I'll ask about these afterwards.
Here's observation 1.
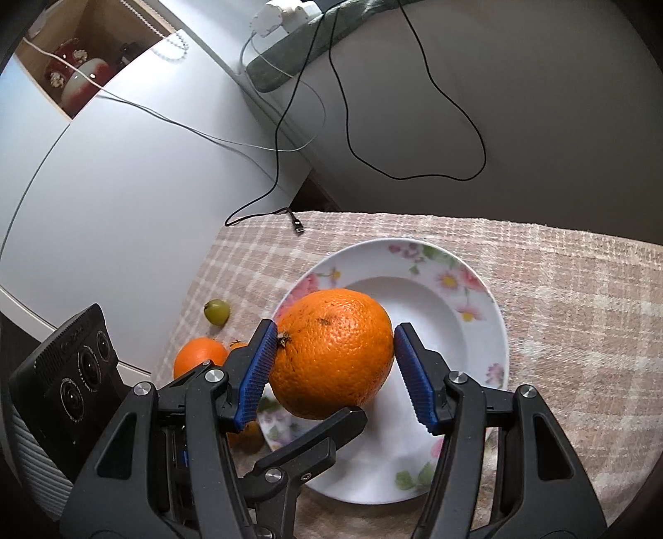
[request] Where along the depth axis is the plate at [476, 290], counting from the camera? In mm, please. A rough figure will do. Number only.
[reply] 130
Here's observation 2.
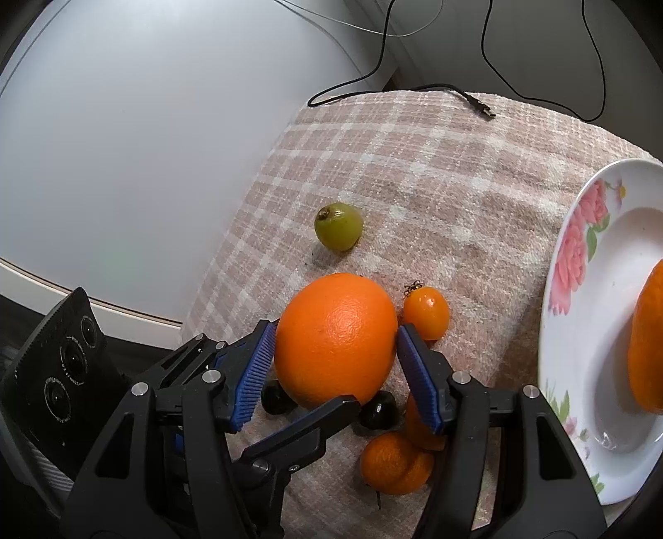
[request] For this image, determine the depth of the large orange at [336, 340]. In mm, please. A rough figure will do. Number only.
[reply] 107
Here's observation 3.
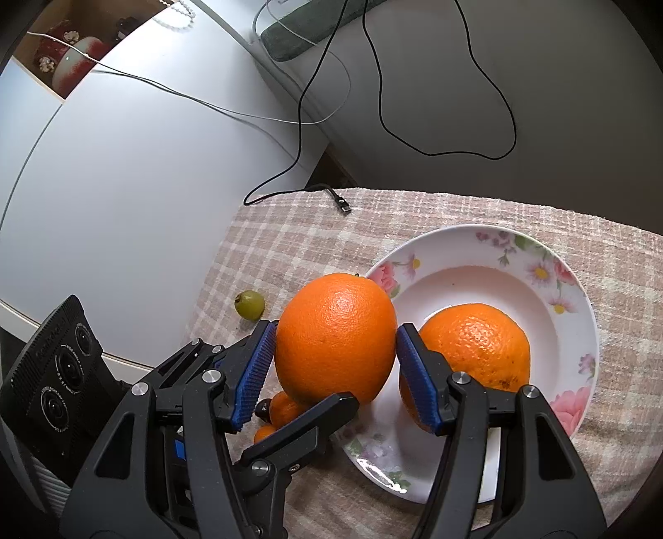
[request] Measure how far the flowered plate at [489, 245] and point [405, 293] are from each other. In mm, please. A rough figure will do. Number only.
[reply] 70
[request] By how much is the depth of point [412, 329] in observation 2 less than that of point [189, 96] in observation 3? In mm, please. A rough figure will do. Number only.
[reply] 218
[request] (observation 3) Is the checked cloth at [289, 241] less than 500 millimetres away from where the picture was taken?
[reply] Yes.
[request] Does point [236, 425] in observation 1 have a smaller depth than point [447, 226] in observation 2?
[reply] Yes.
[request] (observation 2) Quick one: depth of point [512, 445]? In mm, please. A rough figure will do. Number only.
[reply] 49
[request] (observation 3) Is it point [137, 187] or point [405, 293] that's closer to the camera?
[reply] point [405, 293]
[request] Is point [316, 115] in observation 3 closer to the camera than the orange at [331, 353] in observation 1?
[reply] No.
